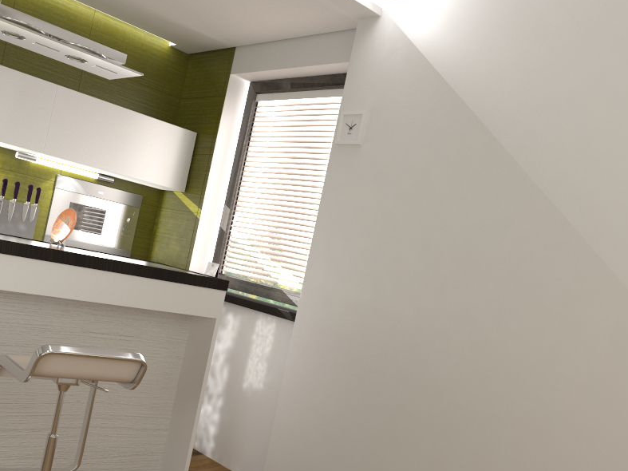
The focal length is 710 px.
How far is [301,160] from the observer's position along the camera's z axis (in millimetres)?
13252

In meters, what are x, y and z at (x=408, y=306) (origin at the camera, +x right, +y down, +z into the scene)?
(0.44, 0.33, 3.35)

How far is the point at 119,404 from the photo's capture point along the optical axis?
11.1 feet

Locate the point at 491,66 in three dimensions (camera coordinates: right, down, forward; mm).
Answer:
(799, -761, 3274)

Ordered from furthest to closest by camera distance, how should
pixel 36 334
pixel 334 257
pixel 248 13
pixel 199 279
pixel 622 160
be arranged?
pixel 248 13 > pixel 334 257 > pixel 199 279 > pixel 36 334 > pixel 622 160

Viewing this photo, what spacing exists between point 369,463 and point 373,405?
0.88ft

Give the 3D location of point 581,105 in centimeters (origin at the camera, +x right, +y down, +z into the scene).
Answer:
(108, -52, 293)

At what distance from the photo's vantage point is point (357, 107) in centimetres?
383

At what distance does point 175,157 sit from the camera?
4931 millimetres

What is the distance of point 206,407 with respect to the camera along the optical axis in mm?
4437

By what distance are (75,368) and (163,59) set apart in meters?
3.33

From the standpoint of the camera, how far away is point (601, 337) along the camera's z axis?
2.70 meters

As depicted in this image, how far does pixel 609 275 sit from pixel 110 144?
3.16 metres

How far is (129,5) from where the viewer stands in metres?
4.46

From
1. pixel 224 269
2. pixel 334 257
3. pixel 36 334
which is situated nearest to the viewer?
pixel 36 334

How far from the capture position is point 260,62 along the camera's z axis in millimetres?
4692

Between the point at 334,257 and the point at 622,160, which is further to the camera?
the point at 334,257

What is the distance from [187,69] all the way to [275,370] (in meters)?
2.48

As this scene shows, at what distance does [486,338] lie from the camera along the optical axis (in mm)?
3028

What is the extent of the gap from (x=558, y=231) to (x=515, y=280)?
0.27m

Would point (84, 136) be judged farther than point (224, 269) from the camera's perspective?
No

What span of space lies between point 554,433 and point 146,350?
1.90m
